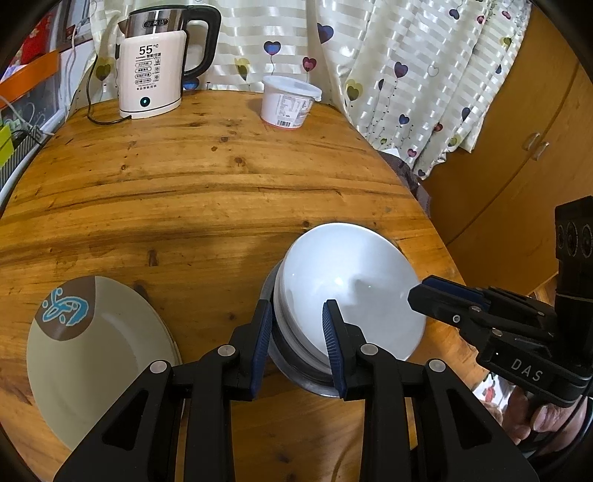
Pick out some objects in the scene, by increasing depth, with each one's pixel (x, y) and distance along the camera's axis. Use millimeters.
white bowl: [370, 281], 170 mm
white plastic tub: [287, 102], 346 mm

